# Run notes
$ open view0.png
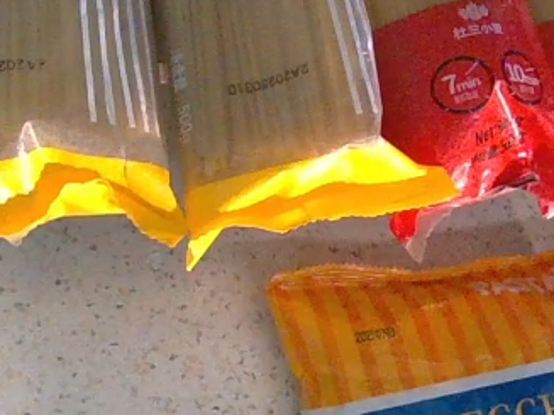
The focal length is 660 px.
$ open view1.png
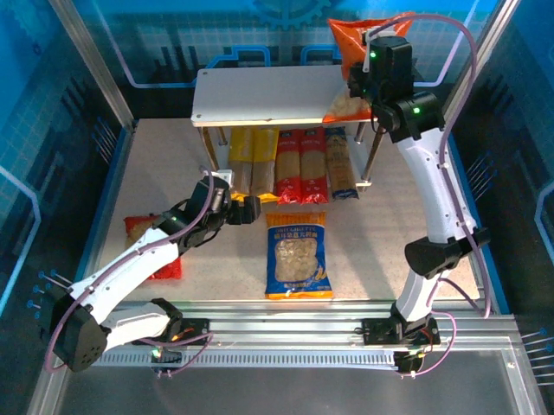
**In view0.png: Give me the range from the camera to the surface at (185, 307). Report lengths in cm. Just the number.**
27.5

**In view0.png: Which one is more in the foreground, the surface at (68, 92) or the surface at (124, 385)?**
surface at (68, 92)

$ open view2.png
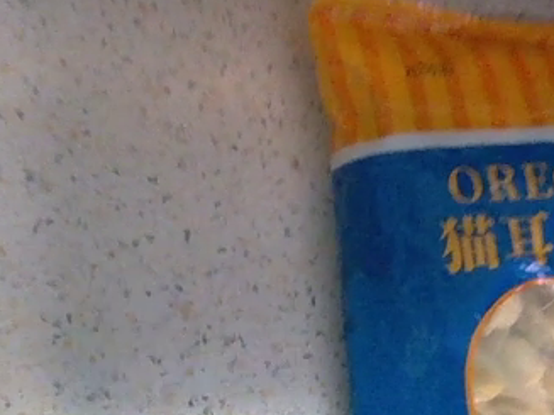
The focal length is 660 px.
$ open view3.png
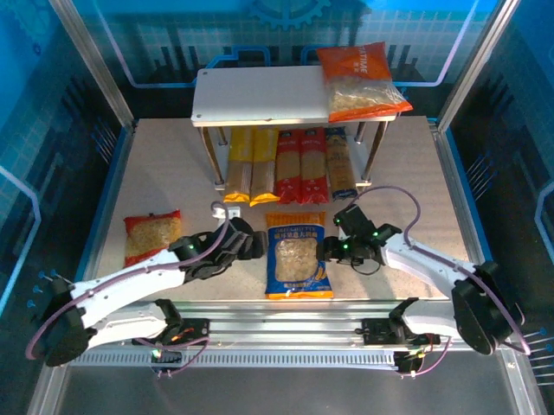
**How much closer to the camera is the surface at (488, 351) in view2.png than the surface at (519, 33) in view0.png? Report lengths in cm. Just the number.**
3.9

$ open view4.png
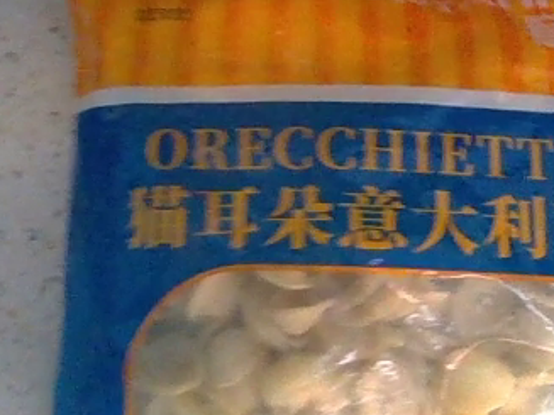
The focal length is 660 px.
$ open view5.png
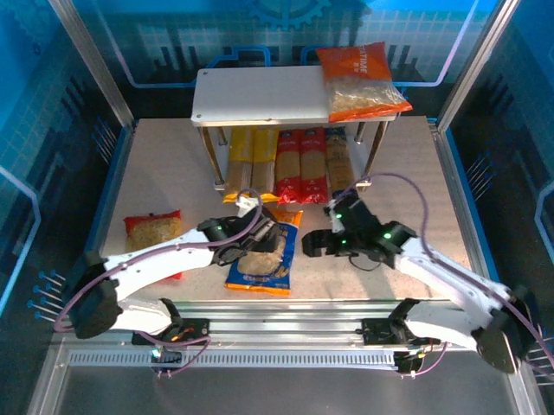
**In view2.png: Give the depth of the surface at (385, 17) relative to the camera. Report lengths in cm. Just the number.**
22.9

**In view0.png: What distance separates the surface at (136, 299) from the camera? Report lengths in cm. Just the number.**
26.9

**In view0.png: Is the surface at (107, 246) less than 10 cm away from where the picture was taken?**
no

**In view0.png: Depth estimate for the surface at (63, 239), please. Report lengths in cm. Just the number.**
26.8

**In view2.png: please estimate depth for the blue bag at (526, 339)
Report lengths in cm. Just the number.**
20.4

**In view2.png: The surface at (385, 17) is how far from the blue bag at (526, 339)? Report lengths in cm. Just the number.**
11.6

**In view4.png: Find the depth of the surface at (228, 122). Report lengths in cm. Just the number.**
17.5

